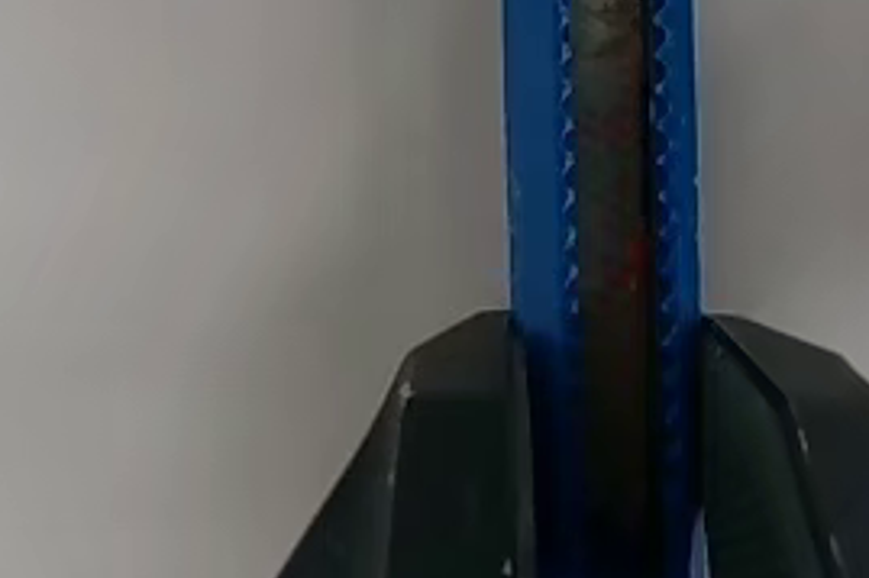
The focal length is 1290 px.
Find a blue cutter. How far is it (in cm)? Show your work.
Pixel: (599, 75)
Edges: (504, 126), (695, 124)
Size in the image = √((695 - 504)² + (126 - 124)²) = 191 px
Real size ≈ 1.4 cm
Depth = focal length · real size / size in the image = 1290 · 1.4 / 191 = 9.5 cm
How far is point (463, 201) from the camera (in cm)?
10.3
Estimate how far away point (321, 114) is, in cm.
10.3
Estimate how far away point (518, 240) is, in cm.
9.5
